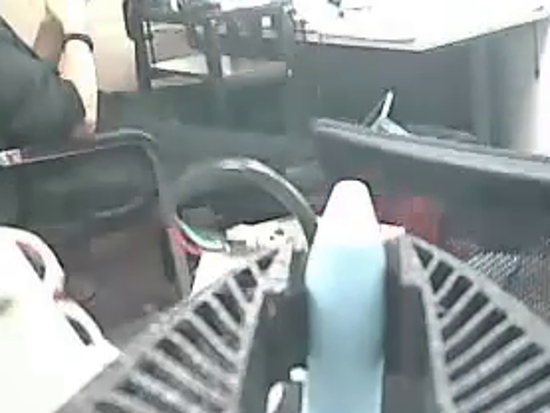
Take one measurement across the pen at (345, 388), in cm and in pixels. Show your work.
Physical size ≈ 1.1 cm
Endpoints: (304, 387), (381, 390)
Apparent size = √((381 − 304)² + (390 − 387)²) = 77 px
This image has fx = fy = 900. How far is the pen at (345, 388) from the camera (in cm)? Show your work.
Depth = focal length × physical size / apparent size = 900 × 1.1 / 77 = 12.9 cm
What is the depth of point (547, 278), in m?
0.550
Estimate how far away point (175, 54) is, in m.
3.019
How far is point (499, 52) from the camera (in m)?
2.996
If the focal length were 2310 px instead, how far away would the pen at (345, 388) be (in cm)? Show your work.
Depth = focal length × physical size / apparent size = 2310 × 1.1 / 77 = 33.0 cm
